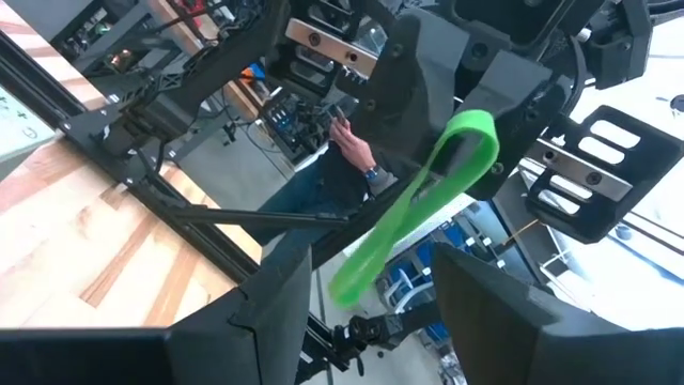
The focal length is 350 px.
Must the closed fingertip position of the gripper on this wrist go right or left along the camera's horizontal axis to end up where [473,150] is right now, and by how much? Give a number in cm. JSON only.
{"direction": "right", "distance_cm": 2.5}

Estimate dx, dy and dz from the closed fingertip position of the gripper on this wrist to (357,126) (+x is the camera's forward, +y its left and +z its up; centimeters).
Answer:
(5.1, 0.4, 5.1)

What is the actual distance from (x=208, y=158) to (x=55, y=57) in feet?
7.864

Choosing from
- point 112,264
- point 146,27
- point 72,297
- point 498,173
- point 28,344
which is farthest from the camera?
point 146,27

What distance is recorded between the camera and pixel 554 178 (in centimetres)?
16.8

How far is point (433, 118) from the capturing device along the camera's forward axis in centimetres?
10.2

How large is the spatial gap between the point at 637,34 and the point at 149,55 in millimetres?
3044

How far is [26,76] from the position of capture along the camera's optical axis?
502 millimetres

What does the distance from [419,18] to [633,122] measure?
0.098 meters

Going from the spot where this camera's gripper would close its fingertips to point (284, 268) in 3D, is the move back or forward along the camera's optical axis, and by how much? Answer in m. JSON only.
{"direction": "back", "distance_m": 0.025}

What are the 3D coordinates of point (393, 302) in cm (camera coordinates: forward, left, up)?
(357.9, -51.2, -109.8)

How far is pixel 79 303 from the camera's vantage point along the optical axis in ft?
1.202

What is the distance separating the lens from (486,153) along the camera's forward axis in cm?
9.1

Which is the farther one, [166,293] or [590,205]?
[166,293]

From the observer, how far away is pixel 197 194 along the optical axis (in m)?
0.729

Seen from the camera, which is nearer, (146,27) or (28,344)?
(28,344)

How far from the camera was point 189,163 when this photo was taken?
2.609m

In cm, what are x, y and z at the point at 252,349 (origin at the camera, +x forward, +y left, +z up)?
(5.5, 1.5, -2.4)

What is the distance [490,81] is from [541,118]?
2.8cm

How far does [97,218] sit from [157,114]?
16.4 centimetres

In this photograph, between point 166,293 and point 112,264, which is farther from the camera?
point 166,293

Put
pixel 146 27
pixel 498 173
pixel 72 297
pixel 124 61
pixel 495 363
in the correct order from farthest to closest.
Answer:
pixel 124 61, pixel 146 27, pixel 72 297, pixel 498 173, pixel 495 363

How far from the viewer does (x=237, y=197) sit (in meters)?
2.900

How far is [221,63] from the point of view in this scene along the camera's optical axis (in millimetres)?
478

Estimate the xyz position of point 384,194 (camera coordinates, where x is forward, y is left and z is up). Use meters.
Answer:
(0.619, -0.071, 0.003)

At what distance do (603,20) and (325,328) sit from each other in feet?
2.444

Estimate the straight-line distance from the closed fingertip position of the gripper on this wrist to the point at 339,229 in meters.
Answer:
0.525
